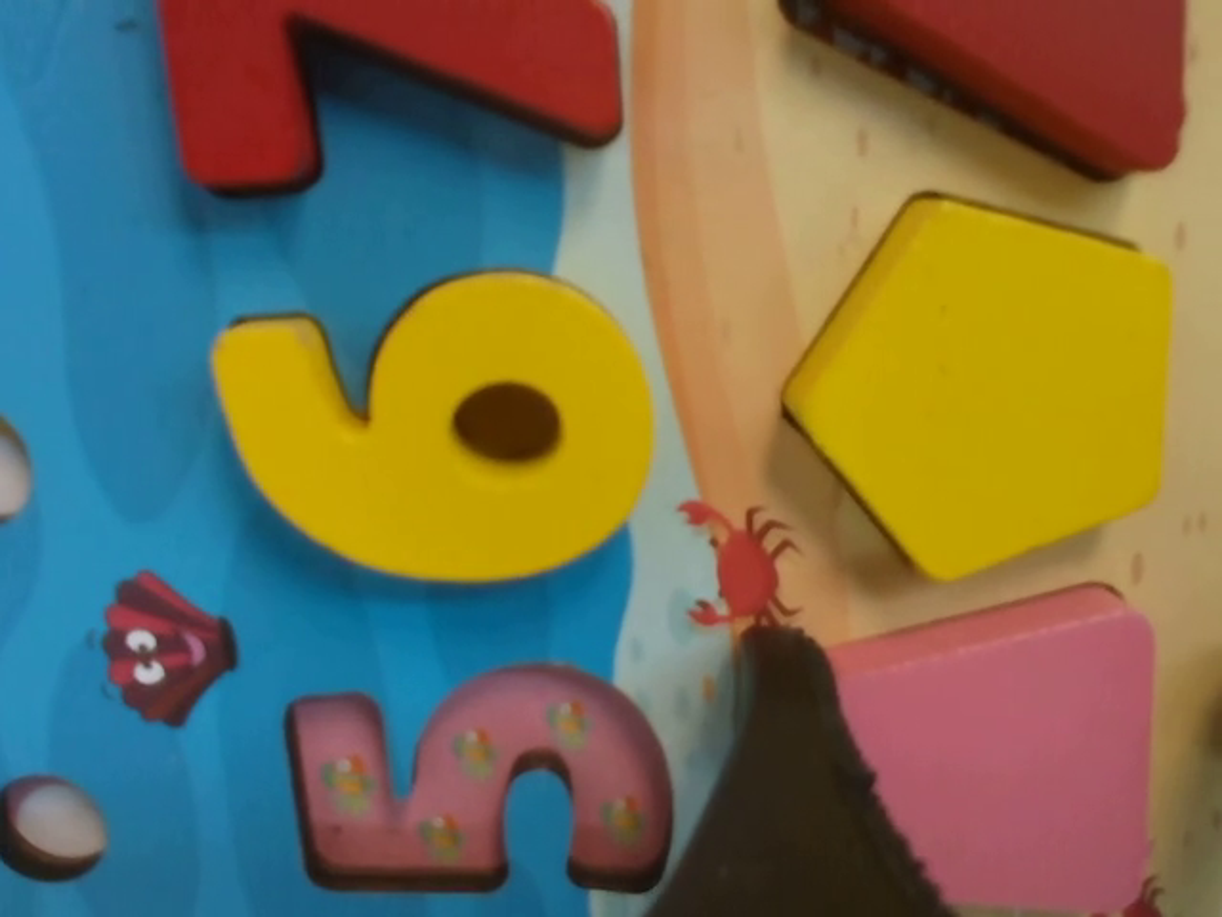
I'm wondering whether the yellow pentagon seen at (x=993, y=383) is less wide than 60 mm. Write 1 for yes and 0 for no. 1
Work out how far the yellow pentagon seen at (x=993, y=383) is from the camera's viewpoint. 10.7 cm.
